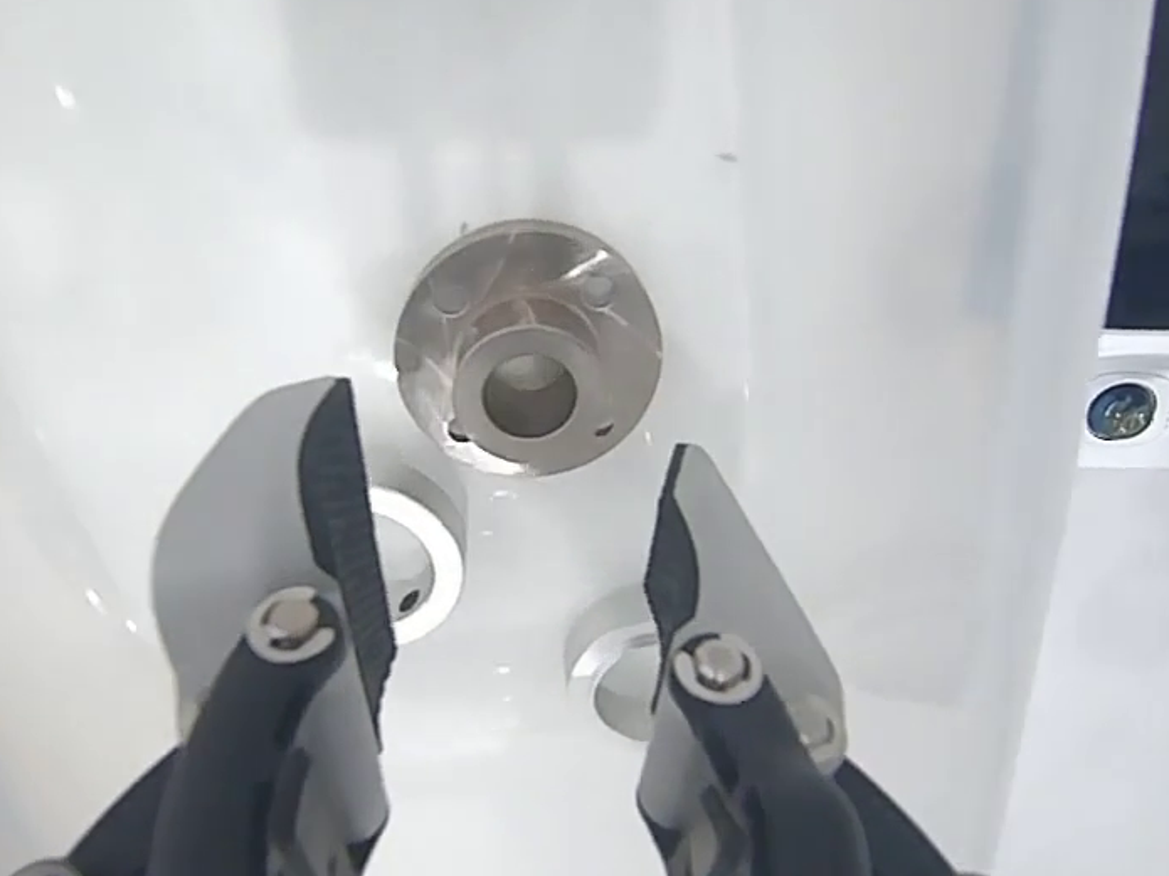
* **the metal flanged bushing at (528, 332) width, estimated:** 5.5 centimetres
* **the metal flanged bushing at (528, 332) depth (from camera):** 15.3 centimetres
